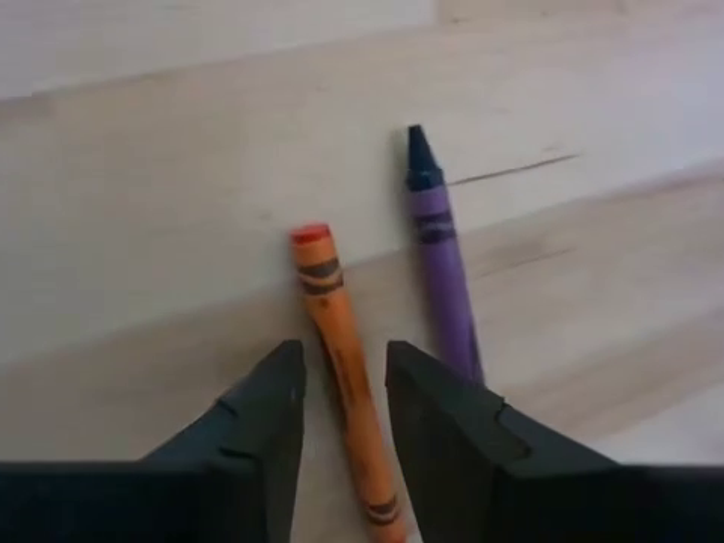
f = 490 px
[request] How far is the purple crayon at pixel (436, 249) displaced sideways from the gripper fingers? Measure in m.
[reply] Approximately 0.020 meters right.
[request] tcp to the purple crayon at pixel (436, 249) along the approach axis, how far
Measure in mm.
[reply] That'd be 8 millimeters.
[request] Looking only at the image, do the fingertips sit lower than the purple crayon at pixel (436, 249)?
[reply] Yes.
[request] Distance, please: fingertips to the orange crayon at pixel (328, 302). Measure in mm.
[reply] Distance is 16 millimeters.
